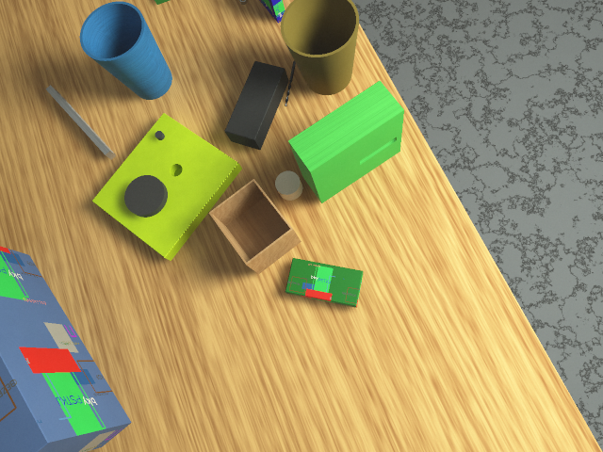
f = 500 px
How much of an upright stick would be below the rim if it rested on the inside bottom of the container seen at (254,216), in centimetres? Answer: 5
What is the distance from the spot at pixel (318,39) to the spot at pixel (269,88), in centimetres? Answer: 8
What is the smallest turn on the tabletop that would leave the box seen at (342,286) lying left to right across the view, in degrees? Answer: 12
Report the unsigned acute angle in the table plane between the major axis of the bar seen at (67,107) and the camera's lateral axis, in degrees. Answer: 46
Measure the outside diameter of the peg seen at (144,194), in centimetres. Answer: 5
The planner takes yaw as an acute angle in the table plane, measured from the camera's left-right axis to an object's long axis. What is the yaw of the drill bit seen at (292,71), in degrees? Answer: 80
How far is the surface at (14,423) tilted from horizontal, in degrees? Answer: 0
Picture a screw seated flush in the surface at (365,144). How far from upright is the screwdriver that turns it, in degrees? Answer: 90
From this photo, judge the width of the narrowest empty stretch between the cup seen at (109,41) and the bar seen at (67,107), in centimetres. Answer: 7
